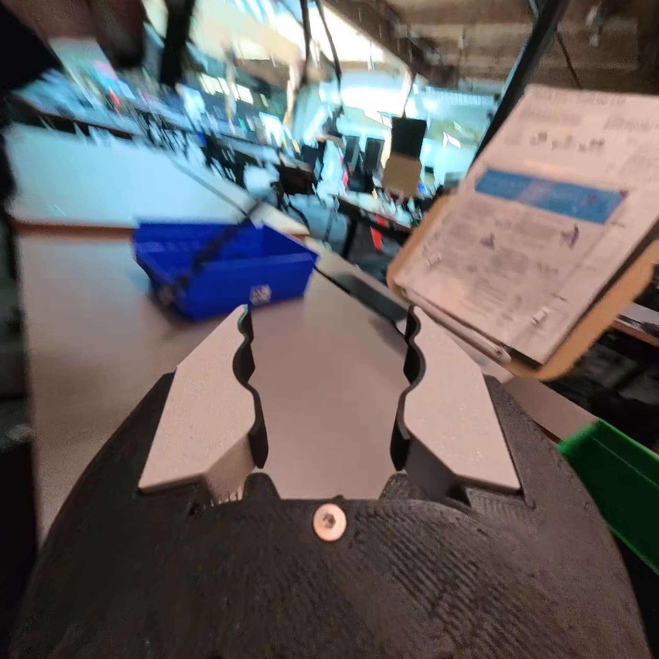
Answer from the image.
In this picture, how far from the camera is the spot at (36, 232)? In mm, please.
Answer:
about 574 millimetres
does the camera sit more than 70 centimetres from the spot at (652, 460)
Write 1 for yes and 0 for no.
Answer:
0
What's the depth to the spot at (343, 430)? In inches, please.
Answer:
about 14.3 inches
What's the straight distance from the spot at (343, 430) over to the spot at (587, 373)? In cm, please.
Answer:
about 296.6 centimetres
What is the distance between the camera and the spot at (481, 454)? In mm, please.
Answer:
about 65 millimetres
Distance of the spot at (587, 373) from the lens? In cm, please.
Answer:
about 235.7 centimetres
